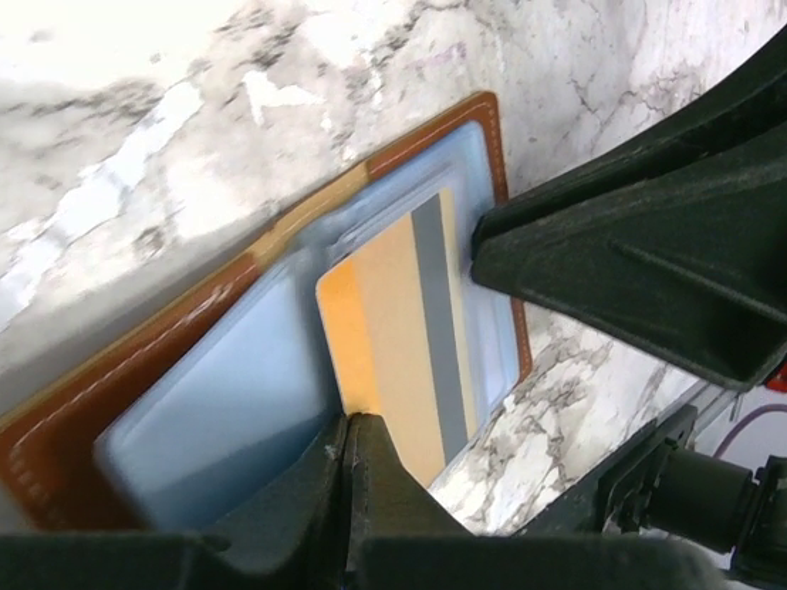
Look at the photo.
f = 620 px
Q1. I need the distance between the fingertips and the wallet @ (37, 448). I need it in mm. Spell it out.
A1. Sixty-nine millimetres

Q2. How much lateral travel brings the tool tip in line with the thin credit card @ (389, 292) in mm? Spell it out.
A2. Right: ten millimetres

Q3. How far forward must the end effector still travel before its fingertips draw even with the thin credit card @ (389, 292) in mm? Spell it out.
A3. Twenty-seven millimetres

